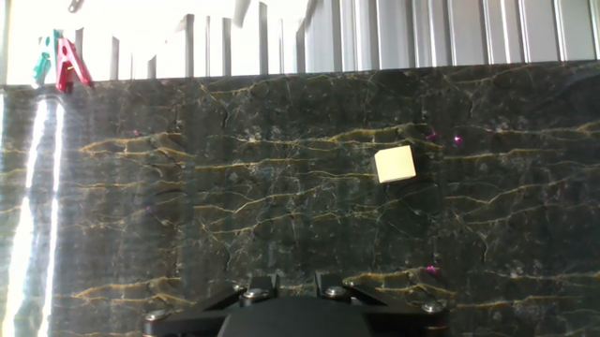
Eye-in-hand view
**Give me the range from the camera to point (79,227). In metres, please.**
0.431 metres

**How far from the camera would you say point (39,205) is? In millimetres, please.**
434 millimetres

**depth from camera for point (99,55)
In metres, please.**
0.457 metres

